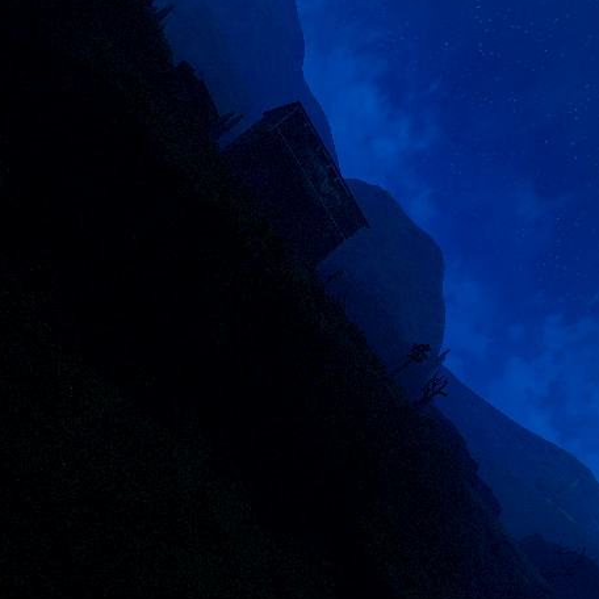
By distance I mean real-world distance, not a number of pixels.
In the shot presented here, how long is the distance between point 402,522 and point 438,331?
201 ft

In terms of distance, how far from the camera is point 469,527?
22.3 m

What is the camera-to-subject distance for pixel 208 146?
20.3m

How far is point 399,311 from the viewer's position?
5993 cm

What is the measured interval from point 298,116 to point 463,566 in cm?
2813

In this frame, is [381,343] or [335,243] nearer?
[335,243]

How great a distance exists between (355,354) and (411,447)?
5.09 m

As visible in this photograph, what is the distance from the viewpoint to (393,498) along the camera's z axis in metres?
16.8

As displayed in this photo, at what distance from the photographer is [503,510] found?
60093 millimetres

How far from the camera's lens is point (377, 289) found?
199 ft

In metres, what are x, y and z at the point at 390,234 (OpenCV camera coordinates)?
(14.89, -10.43, 70.08)

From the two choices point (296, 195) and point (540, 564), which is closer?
point (296, 195)

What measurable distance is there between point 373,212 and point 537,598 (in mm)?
56466

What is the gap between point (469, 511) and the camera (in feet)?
76.0

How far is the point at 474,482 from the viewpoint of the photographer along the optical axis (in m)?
35.7

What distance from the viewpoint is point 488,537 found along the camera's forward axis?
29.4 meters

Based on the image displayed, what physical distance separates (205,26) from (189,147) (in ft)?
191

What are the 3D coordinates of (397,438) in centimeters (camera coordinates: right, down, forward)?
(431, 614, 1838)

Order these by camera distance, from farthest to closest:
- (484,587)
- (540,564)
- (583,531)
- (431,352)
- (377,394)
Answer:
(431,352) → (583,531) → (540,564) → (484,587) → (377,394)

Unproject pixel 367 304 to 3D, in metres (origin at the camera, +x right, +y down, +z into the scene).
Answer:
(7.92, 0.66, 49.63)

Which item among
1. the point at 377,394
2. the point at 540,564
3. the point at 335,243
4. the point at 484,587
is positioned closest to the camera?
the point at 377,394

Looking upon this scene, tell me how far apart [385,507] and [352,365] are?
5.63m

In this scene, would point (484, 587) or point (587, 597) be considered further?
point (587, 597)
